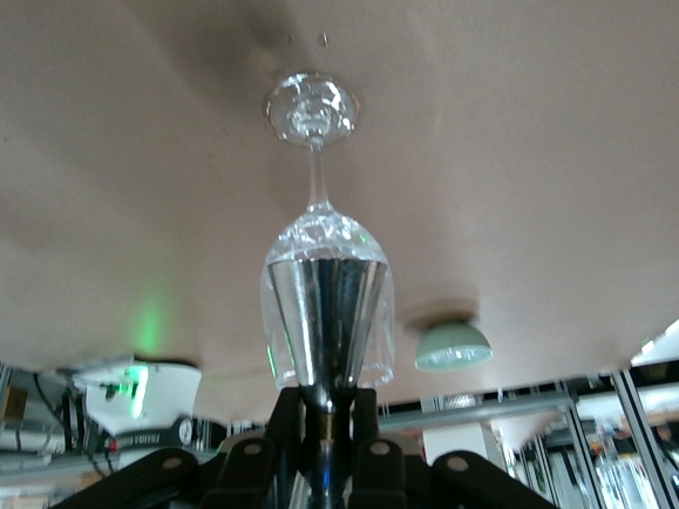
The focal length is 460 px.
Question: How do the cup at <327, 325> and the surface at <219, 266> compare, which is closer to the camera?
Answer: cup at <327, 325>

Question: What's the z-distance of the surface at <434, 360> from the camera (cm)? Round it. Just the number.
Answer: 78

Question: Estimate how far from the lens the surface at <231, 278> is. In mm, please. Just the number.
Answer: 557

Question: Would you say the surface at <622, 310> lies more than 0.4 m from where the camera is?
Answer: Yes

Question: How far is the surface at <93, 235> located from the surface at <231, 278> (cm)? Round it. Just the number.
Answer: 16

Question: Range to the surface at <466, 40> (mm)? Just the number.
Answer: 289

